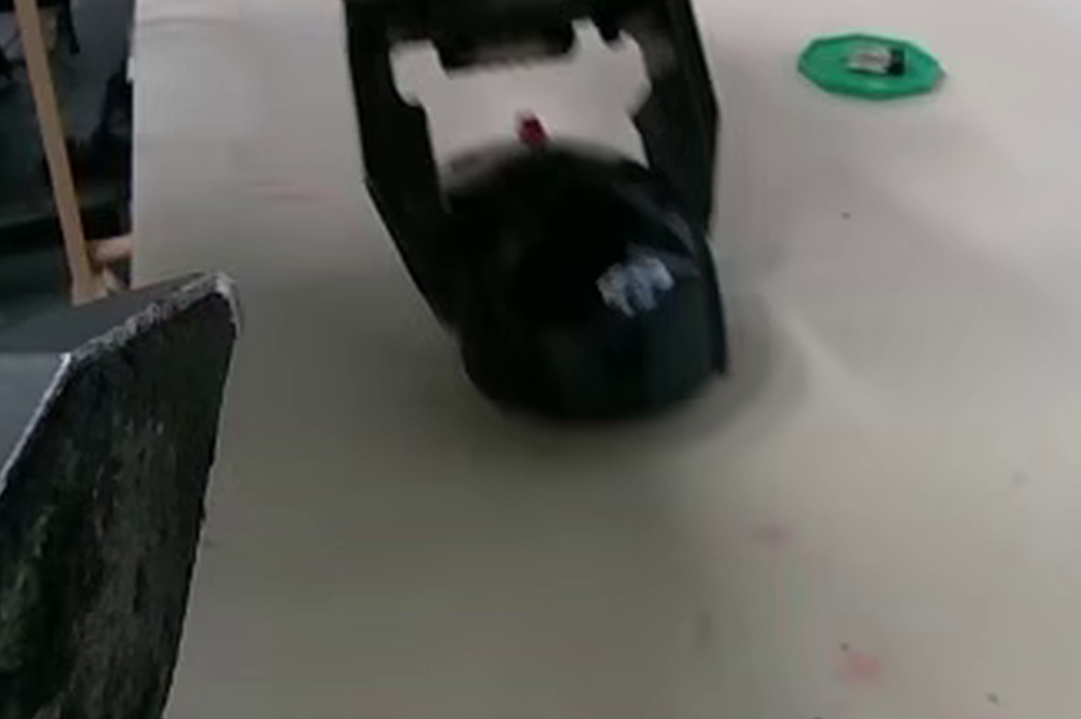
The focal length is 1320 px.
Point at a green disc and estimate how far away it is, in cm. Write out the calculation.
Location: (849, 64)
Endpoints: (799, 66), (939, 66)
Size in pixels = 939 - 799 = 140 px
Physical size ≈ 4.8 cm
Depth = focal length · physical size / size in pixels = 1320 · 4.8 / 140 = 45.3 cm
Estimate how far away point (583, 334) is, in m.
0.267
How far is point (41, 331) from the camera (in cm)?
7.8
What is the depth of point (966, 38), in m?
0.488
